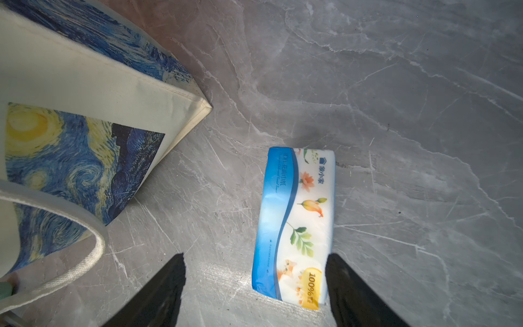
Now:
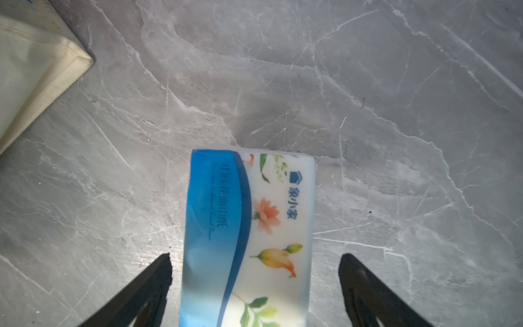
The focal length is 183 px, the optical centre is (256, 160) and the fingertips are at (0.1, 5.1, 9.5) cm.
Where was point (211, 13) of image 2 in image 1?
[278, 78]
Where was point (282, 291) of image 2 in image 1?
[314, 224]
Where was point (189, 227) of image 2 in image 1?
[265, 185]
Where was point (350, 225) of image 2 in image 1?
[381, 222]
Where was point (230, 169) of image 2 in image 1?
[288, 155]
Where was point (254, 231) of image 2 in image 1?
[299, 189]
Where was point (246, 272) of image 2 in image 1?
[294, 212]
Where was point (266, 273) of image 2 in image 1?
[305, 214]
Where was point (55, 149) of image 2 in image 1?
[187, 157]
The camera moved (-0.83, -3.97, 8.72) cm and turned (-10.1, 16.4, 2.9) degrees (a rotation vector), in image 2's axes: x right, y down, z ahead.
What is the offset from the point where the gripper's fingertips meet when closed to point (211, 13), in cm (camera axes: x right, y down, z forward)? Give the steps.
Same point in image 1: (278, 78)
Lens distortion: small, but non-square pixels can throw off triangulation
Depth ≈ 17.7 cm
Right of the camera ≈ -4.3 cm
Down from the camera ≈ -13.2 cm
Offset = (right, down, depth) - fingertips = (-4.3, -13.2, 17.7) - (0.1, 5.1, 9.5) = (-4.4, -18.3, 8.2) cm
Is that point where the fingertips would close? no
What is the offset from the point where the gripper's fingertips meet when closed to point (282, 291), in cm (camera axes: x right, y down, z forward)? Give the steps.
Same point in image 1: (314, 224)
Lens distortion: small
Without the rotation = (314, 224) rotated by (10.1, -16.4, -2.9) degrees = (261, 186)
Disparity in y = 186 - 291 = -105 px
Pixels from centre = 186 - 160 = 26 px
Depth = (focal length * move down - pixels from centre * move ahead) / disparity = (183 * (-3.97) - 26 * 8.72) / (-105) = (-726.51 - 226.72) / (-105) = -953.23 / (-105) = 9.1 cm
Right of the camera ≈ 1.3 cm
Down from the camera ≈ 6.1 cm
Offset = (right, down, depth) - fingertips = (1.3, 6.1, 9.1) - (0.1, 5.1, 9.5) = (1.2, 1.0, -0.4) cm
Is that point where the fingertips would close? yes
